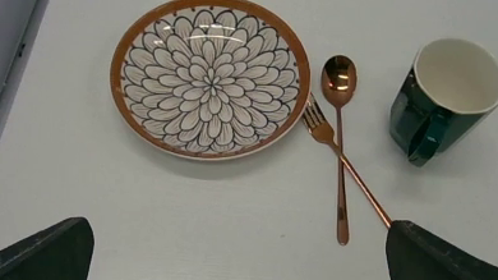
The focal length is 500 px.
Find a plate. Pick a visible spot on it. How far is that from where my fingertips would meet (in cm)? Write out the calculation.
Where the fingertips would meet: at (239, 228), depth ≈ 14.9 cm
Plate: at (211, 76), depth ≈ 54.7 cm
Forward = object depth − fingertip depth = 54.7 − 14.9 = 39.8 cm
Right of the fingertips ≈ -4.5 cm
Down from the fingertips ≈ -12.1 cm
Distance = √(forward² + right² + down²) = √(39.8² + (-4.5)² + (-12.1)²) = 41.8 cm
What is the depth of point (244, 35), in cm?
56.6
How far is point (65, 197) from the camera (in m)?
0.479
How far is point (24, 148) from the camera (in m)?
0.498
